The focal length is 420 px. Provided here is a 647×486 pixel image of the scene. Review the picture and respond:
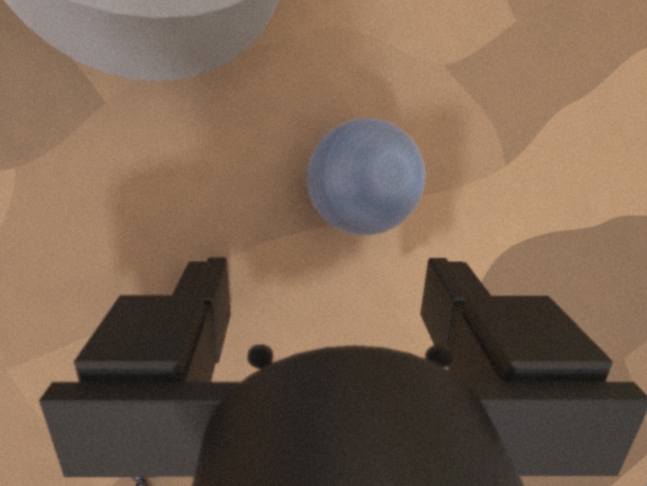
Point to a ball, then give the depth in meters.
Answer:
(365, 176), 0.125 meters

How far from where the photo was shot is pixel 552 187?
200 mm

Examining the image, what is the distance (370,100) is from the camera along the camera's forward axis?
166mm

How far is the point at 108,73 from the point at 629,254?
247 millimetres

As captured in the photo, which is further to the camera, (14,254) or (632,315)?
(632,315)

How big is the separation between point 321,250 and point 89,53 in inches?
3.94

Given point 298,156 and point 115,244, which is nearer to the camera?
point 115,244

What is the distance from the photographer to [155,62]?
0.121 meters

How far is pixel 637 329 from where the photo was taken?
224mm

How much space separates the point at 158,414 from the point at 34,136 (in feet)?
0.323

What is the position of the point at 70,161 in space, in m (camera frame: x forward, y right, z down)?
(0.131, -0.082, -0.026)

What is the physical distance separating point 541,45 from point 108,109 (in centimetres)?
18.6

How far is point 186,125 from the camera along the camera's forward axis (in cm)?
14.2

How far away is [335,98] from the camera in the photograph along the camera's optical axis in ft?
0.527

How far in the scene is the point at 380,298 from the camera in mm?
173

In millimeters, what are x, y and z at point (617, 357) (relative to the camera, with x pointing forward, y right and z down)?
(220, 145, 56)

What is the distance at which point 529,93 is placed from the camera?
19.3 centimetres
